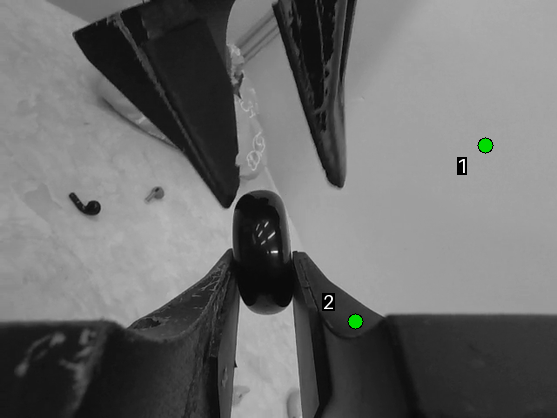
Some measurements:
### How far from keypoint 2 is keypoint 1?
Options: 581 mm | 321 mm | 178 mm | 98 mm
581 mm

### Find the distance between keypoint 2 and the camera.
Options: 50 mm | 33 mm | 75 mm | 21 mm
75 mm

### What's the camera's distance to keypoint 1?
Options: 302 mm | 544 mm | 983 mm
544 mm

